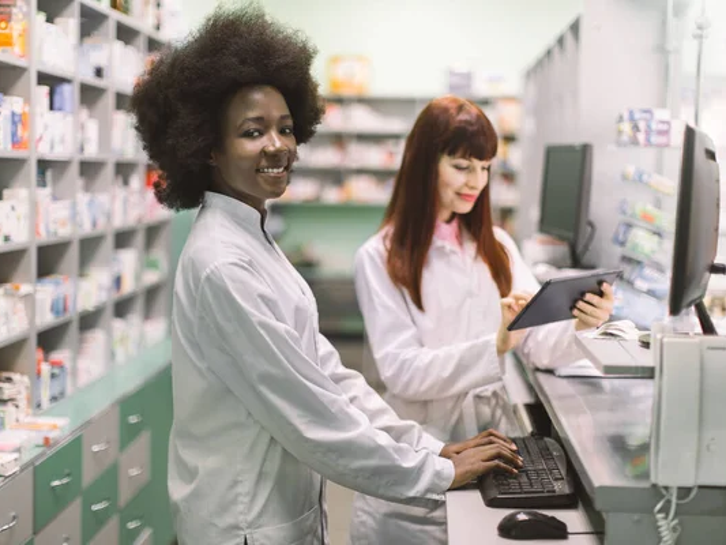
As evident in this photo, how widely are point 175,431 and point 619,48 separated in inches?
130

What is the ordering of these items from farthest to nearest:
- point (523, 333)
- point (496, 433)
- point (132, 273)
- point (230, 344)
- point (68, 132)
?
point (132, 273), point (68, 132), point (523, 333), point (496, 433), point (230, 344)

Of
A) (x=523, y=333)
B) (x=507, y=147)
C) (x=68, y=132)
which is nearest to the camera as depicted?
(x=523, y=333)

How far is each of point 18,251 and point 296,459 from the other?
1939 mm

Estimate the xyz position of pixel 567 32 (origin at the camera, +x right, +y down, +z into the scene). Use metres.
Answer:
(1.12, -1.32, 5.16)

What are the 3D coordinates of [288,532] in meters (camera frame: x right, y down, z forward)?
(-0.14, 0.49, 1.79)

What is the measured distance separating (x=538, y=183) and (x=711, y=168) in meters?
4.94

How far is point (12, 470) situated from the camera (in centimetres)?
266

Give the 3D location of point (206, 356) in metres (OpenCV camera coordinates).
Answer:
(-0.29, 0.15, 1.72)

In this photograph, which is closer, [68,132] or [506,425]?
[506,425]

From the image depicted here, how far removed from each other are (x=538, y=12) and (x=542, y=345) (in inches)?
287

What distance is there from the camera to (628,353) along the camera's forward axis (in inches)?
66.9

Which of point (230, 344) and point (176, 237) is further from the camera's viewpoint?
point (176, 237)

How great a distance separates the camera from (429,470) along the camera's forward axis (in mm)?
1820

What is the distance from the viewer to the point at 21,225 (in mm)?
3274

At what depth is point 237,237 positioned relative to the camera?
5.91 ft

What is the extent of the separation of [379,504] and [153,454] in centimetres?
189

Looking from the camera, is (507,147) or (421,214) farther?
(507,147)

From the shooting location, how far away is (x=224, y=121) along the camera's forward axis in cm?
189

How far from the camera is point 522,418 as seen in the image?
2.82 m

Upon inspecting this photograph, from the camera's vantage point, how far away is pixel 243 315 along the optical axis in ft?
5.44

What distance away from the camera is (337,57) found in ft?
29.6

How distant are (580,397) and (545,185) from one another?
2783 millimetres
